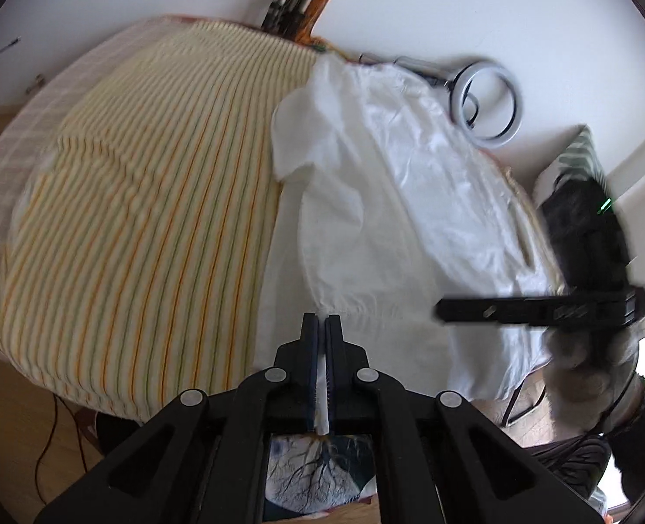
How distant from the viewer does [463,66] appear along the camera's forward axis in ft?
1.540

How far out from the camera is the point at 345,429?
6.5cm

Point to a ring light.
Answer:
[489, 105]

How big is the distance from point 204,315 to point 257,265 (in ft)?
0.153

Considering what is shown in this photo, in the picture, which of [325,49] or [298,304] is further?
[325,49]

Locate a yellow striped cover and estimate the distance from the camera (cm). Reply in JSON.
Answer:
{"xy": [144, 217], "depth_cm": 14.2}

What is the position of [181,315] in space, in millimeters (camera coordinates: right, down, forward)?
(-77, 30, 131)

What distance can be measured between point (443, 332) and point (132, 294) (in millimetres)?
198

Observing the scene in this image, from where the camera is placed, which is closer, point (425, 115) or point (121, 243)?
point (121, 243)

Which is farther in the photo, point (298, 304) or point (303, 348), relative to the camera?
point (298, 304)

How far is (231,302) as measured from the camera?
0.486 feet

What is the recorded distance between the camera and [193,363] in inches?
4.87

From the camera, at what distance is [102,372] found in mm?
96

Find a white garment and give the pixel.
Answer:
[406, 196]

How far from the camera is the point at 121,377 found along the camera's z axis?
10.1cm

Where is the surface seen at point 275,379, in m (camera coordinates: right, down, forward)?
(-0.014, 0.035, 0.073)

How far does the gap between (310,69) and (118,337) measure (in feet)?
1.413

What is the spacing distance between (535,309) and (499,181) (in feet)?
1.907

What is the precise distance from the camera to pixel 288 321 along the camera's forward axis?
0.474ft

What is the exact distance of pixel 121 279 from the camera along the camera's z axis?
12.2 cm
